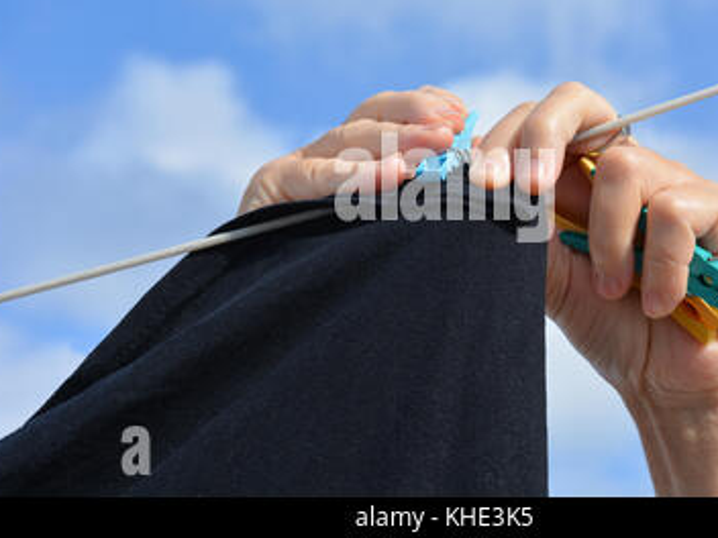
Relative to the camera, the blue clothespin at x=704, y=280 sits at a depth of 17 in.
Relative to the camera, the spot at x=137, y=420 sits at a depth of 15 in.
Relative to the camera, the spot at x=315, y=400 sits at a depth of 15 in.
